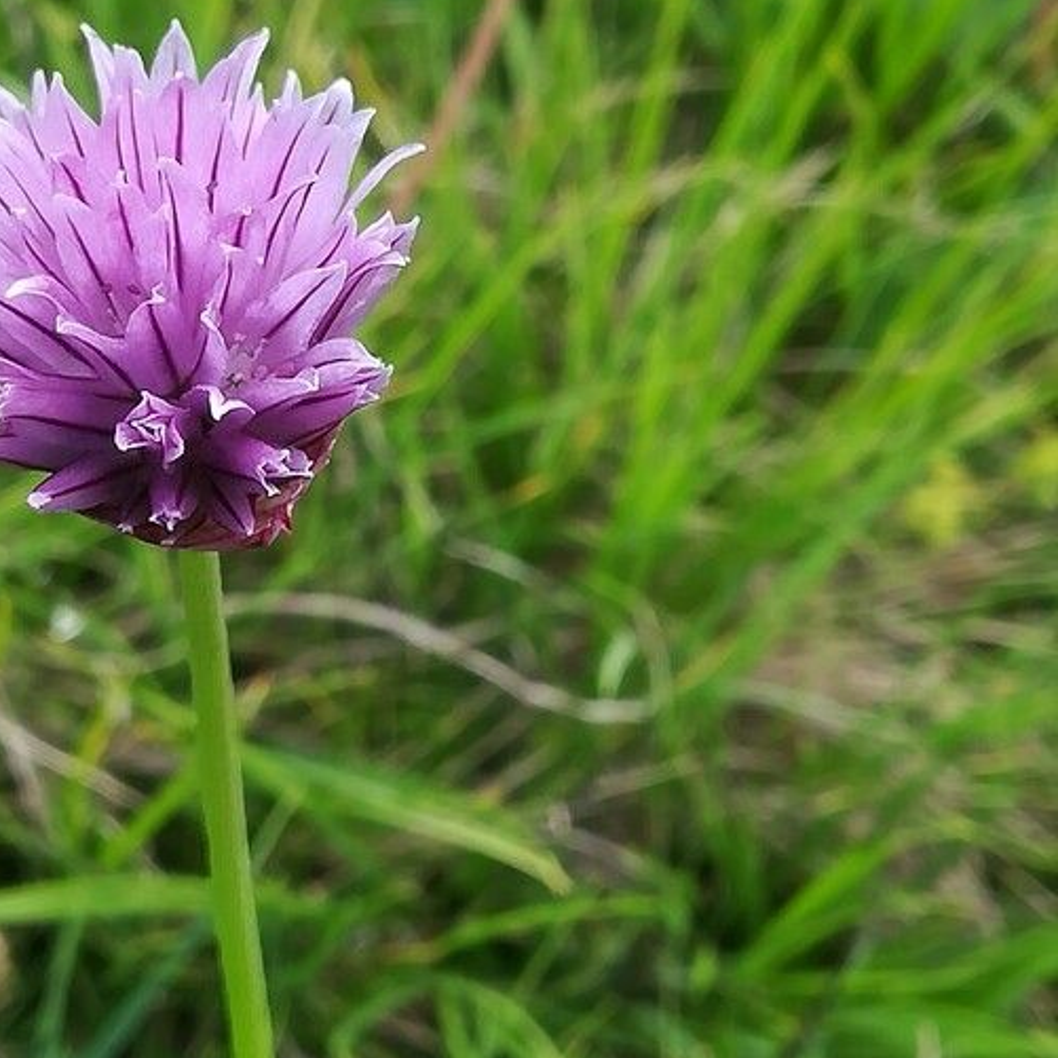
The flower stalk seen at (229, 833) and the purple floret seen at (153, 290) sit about 3.5 centimeters from each other.
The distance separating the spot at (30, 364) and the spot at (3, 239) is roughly 0.9 centimeters.
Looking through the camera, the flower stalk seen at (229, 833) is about 17.1 centimeters away.
